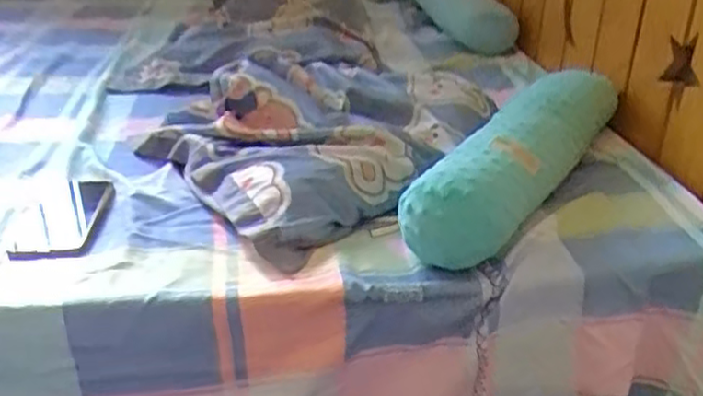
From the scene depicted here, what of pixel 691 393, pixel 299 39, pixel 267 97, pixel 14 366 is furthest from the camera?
pixel 299 39

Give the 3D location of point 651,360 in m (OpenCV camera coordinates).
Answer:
(0.296, 0.161, 0.716)

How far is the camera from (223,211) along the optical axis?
798 mm

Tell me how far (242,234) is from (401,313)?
0.607ft

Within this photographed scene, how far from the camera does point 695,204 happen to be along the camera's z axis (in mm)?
813

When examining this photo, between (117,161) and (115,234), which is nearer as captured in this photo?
(115,234)

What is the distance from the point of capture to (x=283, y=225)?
72.4 cm

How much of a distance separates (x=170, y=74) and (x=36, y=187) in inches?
19.16

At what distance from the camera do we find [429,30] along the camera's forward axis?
1.395 m

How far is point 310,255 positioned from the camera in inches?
28.61

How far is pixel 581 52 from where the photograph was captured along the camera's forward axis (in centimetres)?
112.9

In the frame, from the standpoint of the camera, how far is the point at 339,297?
66.6cm

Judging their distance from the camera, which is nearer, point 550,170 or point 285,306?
point 285,306

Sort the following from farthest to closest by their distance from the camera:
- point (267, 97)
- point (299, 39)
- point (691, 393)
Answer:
1. point (299, 39)
2. point (267, 97)
3. point (691, 393)

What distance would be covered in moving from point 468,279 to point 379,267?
0.311 ft

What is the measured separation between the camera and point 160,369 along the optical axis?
680mm

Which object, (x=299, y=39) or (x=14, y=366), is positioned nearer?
(x=14, y=366)

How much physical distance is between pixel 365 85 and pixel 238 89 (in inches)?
6.49

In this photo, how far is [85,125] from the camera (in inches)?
39.62

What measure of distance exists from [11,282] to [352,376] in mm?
370

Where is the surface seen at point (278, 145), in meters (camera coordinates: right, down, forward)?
(-0.085, -0.061, 0.837)

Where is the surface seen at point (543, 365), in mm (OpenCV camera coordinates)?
(190, 165, 716)

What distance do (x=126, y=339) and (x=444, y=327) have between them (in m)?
0.296
